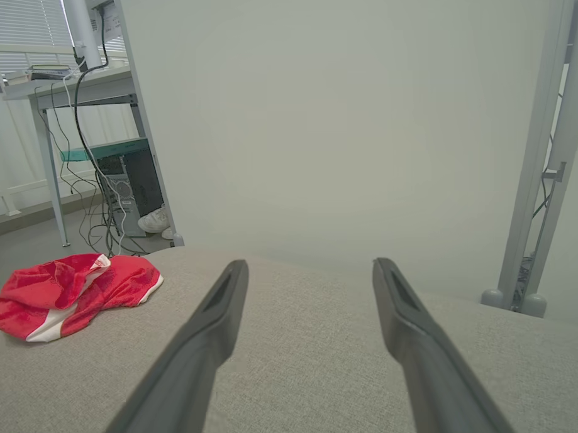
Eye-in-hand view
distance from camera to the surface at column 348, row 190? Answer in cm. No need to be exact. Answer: 71 centimetres
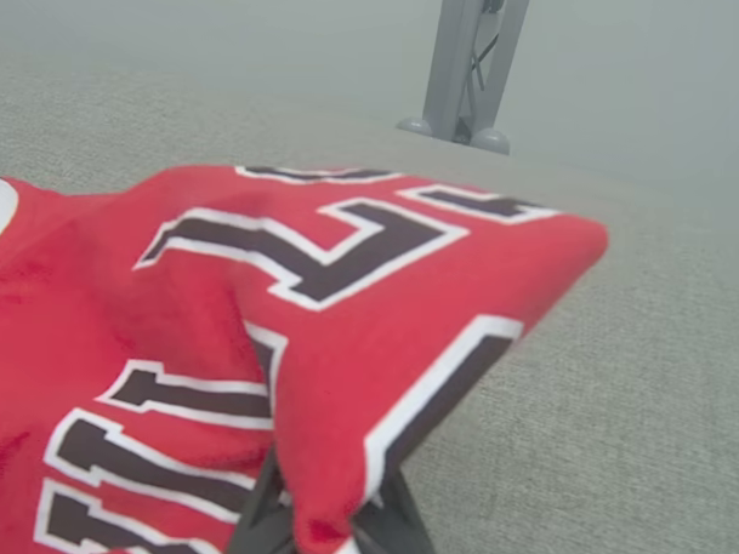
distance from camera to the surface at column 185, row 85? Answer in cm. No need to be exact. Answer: 35 centimetres
